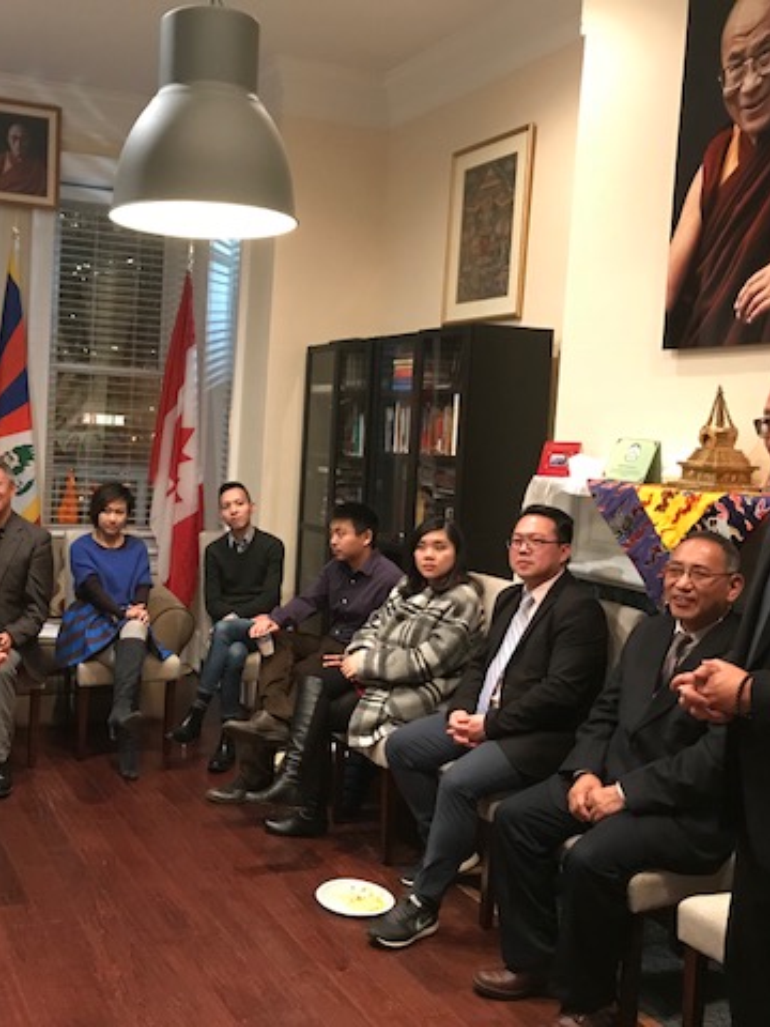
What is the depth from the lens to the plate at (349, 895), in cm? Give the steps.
Edges: (313, 894), (395, 902)
Actual size across the line of sight ≈ 26.0 cm
Size in the image = √((395 − 313)² + (902 − 894)²) = 82 px
Focal length ≈ 1110 px
Distance from the camera = focal length × actual size ÷ size in the image = 1110 × 26.0 ÷ 82 = 352.0 cm
